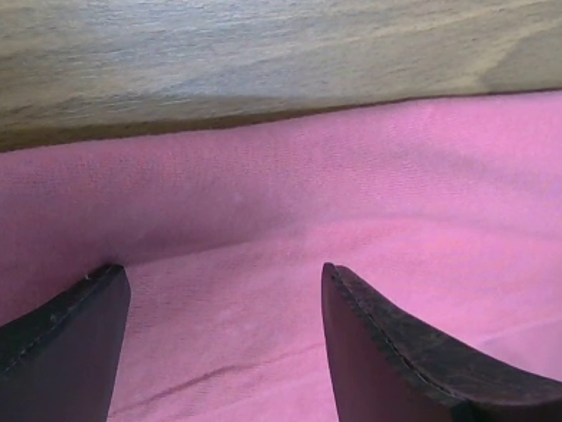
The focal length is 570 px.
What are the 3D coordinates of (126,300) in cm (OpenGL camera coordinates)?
(-4.1, -2.4, -14.6)

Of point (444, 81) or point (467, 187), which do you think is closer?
point (444, 81)

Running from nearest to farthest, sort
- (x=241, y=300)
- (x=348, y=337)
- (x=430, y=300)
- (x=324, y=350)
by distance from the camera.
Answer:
(x=348, y=337) < (x=241, y=300) < (x=324, y=350) < (x=430, y=300)

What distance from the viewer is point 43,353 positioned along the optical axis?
8.6cm

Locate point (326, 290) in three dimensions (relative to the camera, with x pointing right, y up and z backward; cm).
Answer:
(1.1, -2.0, -14.3)

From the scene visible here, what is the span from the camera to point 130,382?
17.0cm

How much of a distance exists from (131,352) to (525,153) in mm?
164

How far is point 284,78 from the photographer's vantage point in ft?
0.511

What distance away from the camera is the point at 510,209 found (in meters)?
0.235

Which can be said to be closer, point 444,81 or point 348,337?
point 348,337

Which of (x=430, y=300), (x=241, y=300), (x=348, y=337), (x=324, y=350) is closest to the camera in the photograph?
(x=348, y=337)

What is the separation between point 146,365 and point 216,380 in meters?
0.029

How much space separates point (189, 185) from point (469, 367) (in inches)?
3.57

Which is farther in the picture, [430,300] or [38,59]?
[430,300]

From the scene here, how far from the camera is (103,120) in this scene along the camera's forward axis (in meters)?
0.133

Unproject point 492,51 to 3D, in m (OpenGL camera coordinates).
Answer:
(0.072, 0.054, -0.196)

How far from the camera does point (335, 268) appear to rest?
0.458ft

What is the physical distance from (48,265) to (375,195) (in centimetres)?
10.5

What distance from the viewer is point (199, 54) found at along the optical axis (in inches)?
5.50

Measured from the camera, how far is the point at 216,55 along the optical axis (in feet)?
0.467

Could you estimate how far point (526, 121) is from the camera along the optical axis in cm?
21.7

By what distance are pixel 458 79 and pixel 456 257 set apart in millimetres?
74
